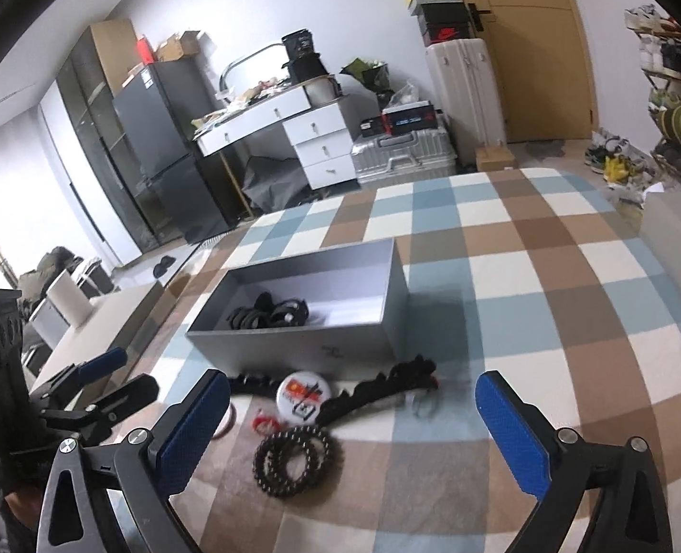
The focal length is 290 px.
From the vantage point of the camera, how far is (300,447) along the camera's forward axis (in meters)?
0.18

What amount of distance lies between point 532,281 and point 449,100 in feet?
4.39

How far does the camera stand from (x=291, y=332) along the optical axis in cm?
19.3

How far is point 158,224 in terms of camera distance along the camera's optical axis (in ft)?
7.35

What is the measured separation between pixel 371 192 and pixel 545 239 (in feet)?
1.02

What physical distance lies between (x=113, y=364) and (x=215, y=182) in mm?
1929

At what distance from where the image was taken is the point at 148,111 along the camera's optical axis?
144.1 centimetres

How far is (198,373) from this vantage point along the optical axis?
283mm

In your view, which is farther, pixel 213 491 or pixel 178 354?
pixel 178 354

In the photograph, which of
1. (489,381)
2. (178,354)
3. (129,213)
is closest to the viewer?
(489,381)

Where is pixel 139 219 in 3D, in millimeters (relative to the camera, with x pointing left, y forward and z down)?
(1846, 2203, -534)

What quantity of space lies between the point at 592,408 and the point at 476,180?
38.2 cm

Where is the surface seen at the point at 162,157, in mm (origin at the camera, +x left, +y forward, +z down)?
(1262, 1675, -847)

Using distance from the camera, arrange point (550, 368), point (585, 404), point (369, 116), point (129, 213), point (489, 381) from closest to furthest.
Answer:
point (489, 381)
point (585, 404)
point (550, 368)
point (369, 116)
point (129, 213)

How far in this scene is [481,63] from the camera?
1007 millimetres

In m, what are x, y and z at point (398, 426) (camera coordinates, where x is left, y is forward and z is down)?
(-0.038, 0.176, 0.100)

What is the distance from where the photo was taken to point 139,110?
1.44 metres

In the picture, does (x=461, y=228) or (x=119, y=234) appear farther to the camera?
(x=119, y=234)

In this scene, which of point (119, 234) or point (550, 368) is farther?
point (119, 234)

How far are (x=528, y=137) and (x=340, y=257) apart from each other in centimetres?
204.1

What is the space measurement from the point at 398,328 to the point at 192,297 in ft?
1.17

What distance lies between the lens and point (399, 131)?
3.928ft

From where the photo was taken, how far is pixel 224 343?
224 mm
